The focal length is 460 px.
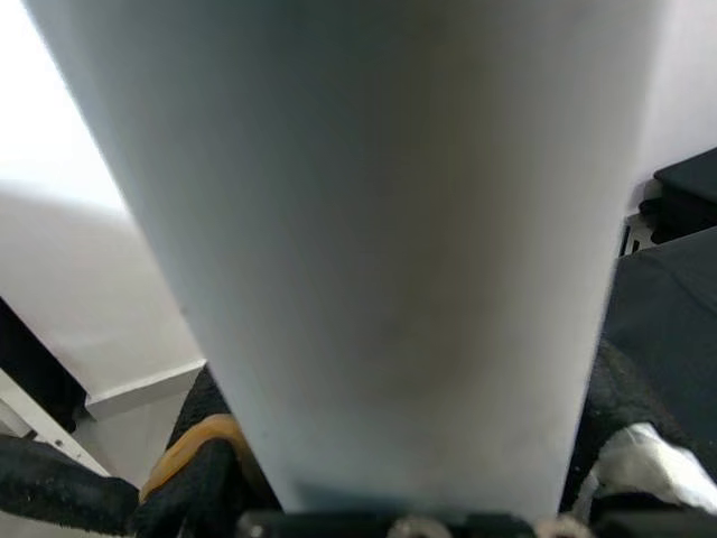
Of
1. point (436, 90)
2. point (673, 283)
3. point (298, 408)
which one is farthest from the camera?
point (673, 283)

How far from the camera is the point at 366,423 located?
0.195 feet

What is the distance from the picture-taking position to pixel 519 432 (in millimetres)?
62

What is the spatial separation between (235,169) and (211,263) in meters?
0.013

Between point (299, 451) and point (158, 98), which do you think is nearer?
point (158, 98)

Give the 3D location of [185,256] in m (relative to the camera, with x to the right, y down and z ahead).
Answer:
(-0.020, -0.001, 0.051)

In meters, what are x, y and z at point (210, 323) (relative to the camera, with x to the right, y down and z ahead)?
(-0.019, 0.007, 0.057)

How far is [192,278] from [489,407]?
0.133ft

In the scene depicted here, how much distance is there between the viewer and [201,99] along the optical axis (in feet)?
0.131

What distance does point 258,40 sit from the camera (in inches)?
1.48

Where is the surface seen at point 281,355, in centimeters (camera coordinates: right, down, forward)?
(-1.0, 1.1, 5.5)

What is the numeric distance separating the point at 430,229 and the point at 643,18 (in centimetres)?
2.8

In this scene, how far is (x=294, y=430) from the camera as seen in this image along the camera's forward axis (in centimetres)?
6.3

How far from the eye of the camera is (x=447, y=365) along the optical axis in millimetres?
54

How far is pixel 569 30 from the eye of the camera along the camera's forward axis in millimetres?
39

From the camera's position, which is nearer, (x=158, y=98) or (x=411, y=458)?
(x=158, y=98)

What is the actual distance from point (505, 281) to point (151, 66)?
0.133 feet

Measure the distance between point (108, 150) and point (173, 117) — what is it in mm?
13

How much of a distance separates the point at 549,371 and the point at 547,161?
0.029 m

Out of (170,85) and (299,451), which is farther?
(299,451)

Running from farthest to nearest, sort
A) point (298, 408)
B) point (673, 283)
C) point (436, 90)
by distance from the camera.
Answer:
point (673, 283) → point (298, 408) → point (436, 90)

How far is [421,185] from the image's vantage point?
0.043 metres

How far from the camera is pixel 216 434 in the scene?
70 mm
